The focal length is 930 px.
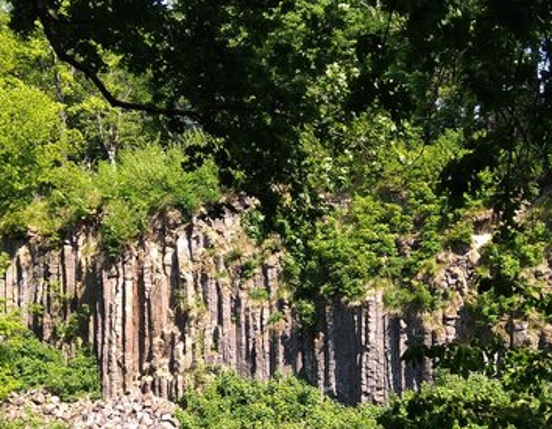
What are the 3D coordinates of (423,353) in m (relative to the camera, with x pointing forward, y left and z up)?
(6.59, -1.04, -0.98)

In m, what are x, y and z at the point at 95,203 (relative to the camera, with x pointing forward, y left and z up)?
(34.02, 6.57, 0.39)

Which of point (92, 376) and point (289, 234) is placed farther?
point (92, 376)

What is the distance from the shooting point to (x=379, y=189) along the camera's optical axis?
28785 millimetres

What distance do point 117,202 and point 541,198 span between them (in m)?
14.6

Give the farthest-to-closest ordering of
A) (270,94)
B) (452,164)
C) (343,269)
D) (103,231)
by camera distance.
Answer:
(103,231) → (343,269) → (270,94) → (452,164)

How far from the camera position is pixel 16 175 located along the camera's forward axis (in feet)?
115

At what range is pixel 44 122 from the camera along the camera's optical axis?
35182 millimetres

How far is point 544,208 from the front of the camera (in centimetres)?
2567

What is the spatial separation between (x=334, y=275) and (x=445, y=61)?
2370cm

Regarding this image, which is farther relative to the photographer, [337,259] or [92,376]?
[92,376]

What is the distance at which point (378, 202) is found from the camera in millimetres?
28383

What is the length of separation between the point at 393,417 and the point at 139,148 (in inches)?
1233

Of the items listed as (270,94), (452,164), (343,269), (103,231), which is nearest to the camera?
(452,164)

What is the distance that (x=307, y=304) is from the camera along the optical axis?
28234 millimetres

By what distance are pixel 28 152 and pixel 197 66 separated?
29.9 meters

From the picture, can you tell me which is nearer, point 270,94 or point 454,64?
point 454,64

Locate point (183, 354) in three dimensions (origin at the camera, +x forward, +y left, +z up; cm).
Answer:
(3048, 306, -463)

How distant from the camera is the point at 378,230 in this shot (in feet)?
91.1

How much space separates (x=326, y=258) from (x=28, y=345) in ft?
41.4

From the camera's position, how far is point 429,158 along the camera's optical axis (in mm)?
27949

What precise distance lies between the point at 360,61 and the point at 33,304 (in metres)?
32.0

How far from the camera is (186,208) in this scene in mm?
31442
